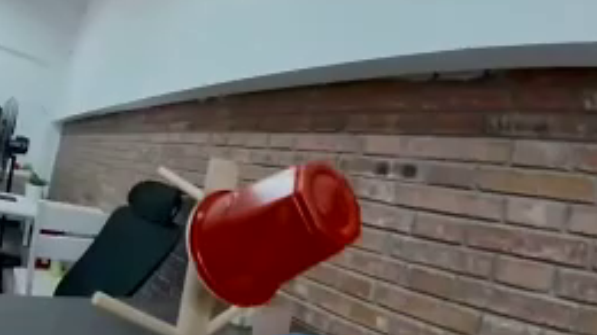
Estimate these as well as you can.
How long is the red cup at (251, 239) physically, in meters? At full length, the red cup at (251, 239) measures close to 0.091 meters.
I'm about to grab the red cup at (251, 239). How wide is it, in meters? The red cup at (251, 239) is approximately 0.052 meters in width.
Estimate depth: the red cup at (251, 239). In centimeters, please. The red cup at (251, 239) is at a depth of 17.2 centimeters.
